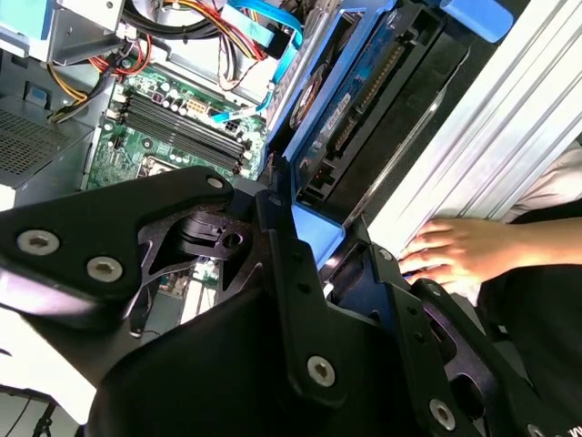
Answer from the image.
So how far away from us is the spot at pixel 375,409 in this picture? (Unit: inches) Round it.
3

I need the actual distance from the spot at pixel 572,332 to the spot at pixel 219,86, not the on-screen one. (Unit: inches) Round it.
27

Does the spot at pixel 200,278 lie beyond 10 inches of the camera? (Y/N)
Y

